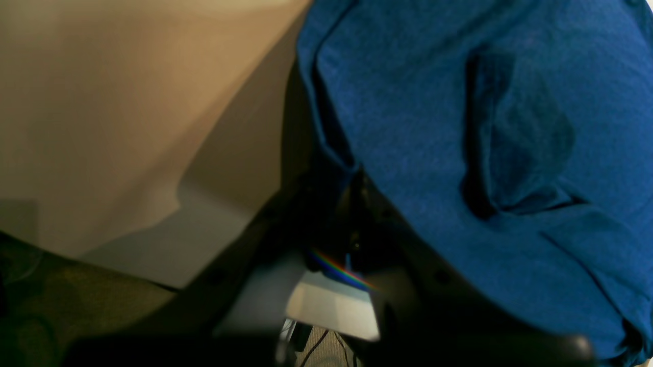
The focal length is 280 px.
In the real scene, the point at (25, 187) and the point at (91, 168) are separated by 2 centimetres, point to point.
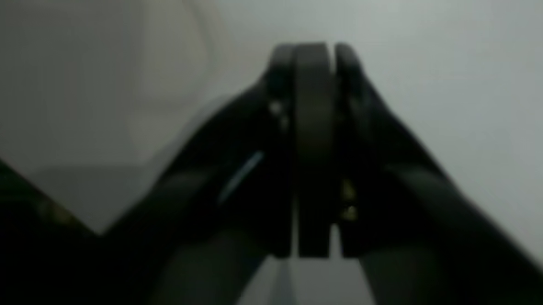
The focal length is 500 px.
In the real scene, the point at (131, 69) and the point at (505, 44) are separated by 13 centimetres, point to point.
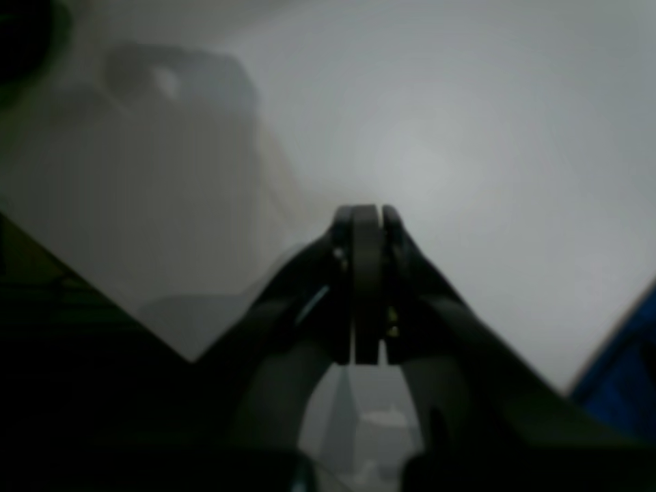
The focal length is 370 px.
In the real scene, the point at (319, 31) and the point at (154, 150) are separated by 11 centimetres, point to point.
